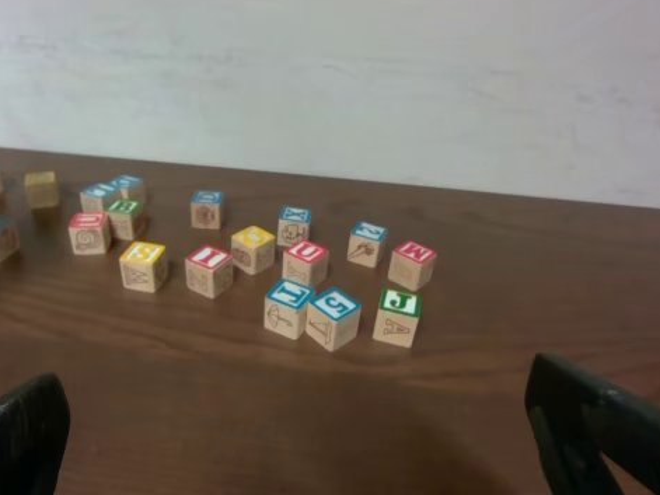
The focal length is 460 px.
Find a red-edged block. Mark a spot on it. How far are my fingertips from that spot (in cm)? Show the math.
Where the fingertips would meet: pixel (283, 407), depth: about 9.5 cm
Red-edged block: pixel (411, 265), depth: about 40.3 cm
Ahead = object depth - fingertip depth = 40.3 - 9.5 = 30.8 cm
Right of the fingertips: about 11.3 cm
Down from the fingertips: about -1.3 cm
Total distance = sqrt(ahead^2 + right^2 + down^2) = sqrt(30.8^2 + 11.3^2 + (-1.3)^2) = 32.8 cm
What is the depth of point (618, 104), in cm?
53.4
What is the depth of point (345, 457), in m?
0.269
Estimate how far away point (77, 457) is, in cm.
26.0
